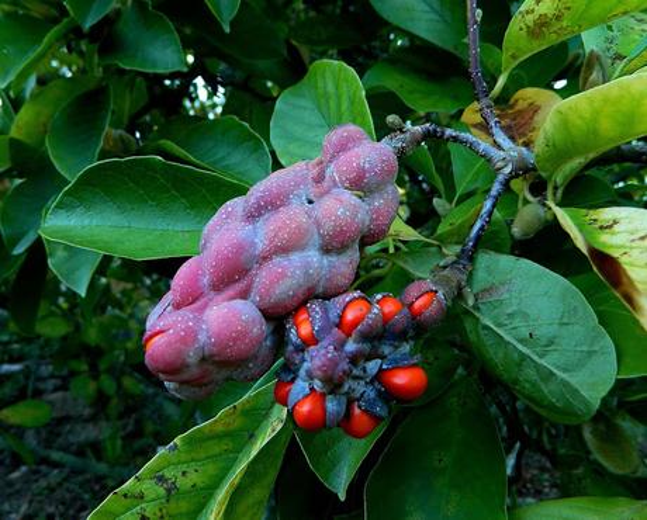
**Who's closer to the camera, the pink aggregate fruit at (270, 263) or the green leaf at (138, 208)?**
the pink aggregate fruit

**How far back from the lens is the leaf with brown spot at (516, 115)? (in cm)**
35.8 cm

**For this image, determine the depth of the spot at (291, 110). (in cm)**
39.2 cm

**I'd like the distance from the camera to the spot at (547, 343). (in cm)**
29.8 cm

